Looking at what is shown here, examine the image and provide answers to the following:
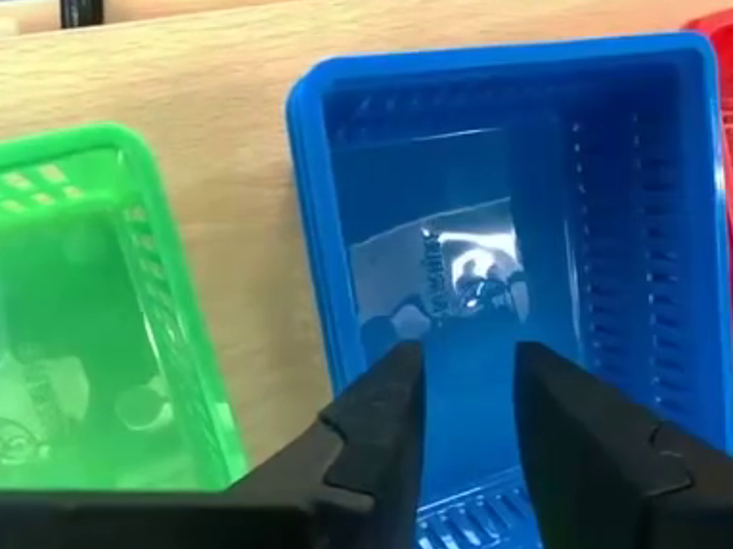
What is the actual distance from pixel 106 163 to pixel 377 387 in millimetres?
91

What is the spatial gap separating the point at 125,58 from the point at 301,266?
78 mm

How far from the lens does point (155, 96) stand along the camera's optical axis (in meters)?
0.183

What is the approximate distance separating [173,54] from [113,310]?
0.250ft

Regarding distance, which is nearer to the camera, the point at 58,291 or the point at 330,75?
the point at 330,75

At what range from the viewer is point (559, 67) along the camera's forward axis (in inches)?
5.97

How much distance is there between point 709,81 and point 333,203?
0.343 feet

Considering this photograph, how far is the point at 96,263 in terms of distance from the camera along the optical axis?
0.602 feet

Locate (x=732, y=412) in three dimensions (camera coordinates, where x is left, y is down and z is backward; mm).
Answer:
(-107, 41, -173)

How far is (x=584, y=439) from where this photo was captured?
0.070m

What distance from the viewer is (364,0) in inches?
7.82

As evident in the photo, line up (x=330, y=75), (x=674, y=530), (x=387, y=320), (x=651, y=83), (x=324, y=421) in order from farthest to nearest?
(x=387, y=320) → (x=651, y=83) → (x=330, y=75) → (x=324, y=421) → (x=674, y=530)

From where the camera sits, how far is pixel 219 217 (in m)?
0.193

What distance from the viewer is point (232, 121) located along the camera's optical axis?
0.624ft

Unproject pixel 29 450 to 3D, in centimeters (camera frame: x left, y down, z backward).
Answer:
(9.5, 5.0, -18.5)

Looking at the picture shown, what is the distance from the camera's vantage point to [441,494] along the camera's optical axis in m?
0.211

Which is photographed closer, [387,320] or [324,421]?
[324,421]

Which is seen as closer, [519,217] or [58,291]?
[58,291]

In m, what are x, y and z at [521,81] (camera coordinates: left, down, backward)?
(-0.041, -0.050, -0.158)

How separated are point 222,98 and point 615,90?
0.118m

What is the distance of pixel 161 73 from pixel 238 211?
4.5cm

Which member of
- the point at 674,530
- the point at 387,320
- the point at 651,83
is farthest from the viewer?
the point at 387,320

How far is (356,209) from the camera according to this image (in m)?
0.193
